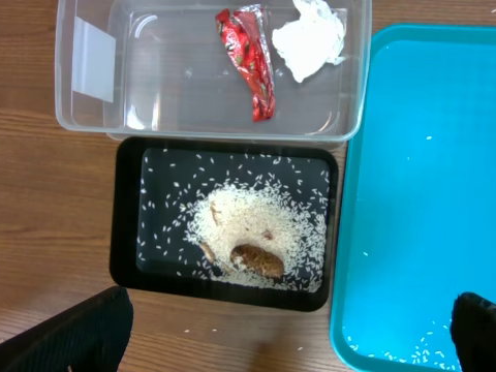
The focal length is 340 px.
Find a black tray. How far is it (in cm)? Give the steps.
Location: (146, 270)
Opposite edges: (113, 216), (334, 231)
Apparent size = sqrt((334 - 113)**2 + (231 - 216)**2) = 222 px
Real size ~ 27.0 cm
Distance = focal length * real size / apparent size = 340 * 27.0 / 222 = 41.4 cm
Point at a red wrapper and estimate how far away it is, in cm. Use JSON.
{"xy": [238, 26], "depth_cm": 39.2}
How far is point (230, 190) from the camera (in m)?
0.42
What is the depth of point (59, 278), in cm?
46.2
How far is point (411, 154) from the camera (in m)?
0.40
